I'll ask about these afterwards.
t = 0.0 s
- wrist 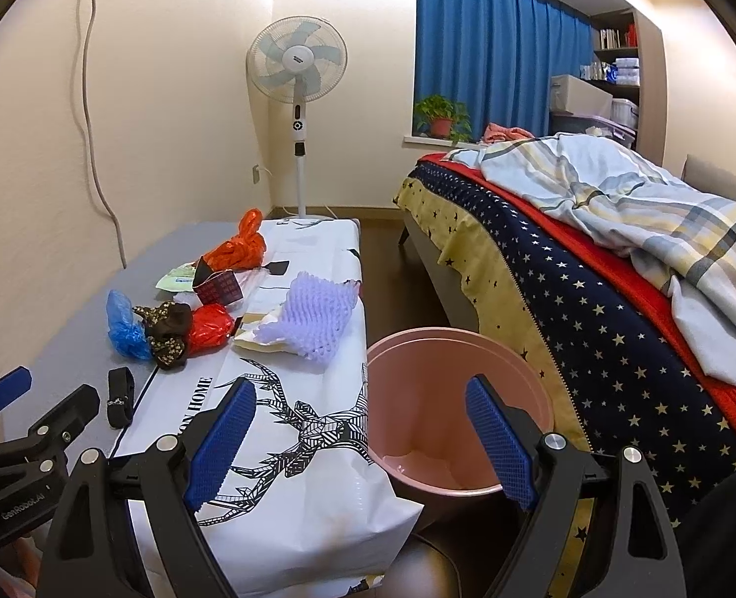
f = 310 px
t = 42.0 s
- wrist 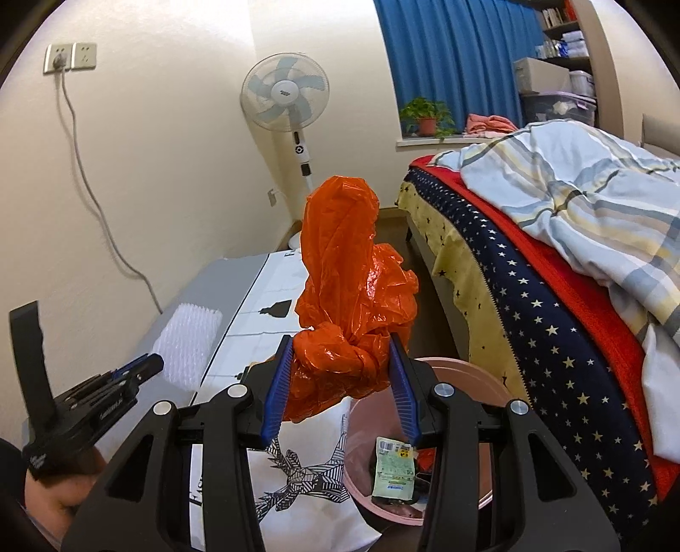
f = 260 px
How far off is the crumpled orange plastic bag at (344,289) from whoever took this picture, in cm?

12.3

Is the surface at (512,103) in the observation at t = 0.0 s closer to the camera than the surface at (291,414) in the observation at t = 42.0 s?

No

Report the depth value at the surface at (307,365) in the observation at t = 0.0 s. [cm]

30.7

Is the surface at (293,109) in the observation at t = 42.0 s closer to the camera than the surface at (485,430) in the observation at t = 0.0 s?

No

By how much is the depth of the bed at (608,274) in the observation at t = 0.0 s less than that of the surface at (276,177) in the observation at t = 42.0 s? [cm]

121.2

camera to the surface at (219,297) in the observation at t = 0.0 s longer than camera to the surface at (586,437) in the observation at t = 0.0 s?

Yes

